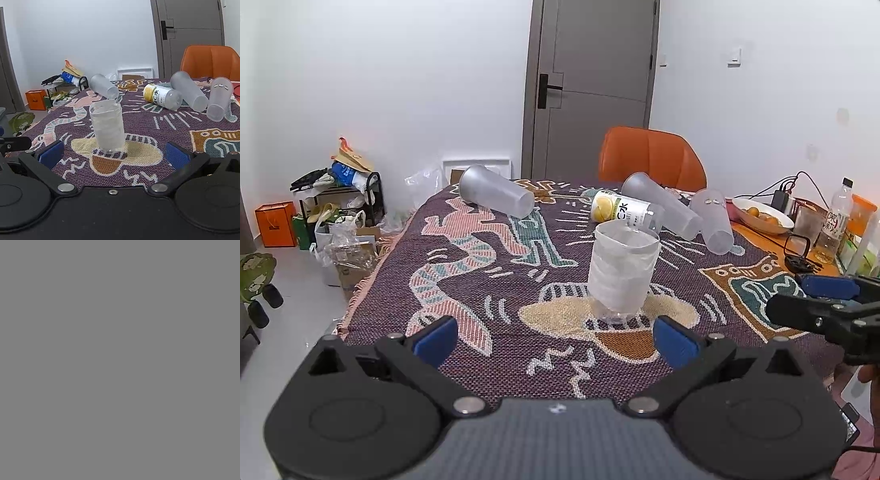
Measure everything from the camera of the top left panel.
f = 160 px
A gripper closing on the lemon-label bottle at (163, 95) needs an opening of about 0.059 meters.
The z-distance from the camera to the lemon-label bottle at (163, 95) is 0.454 meters.
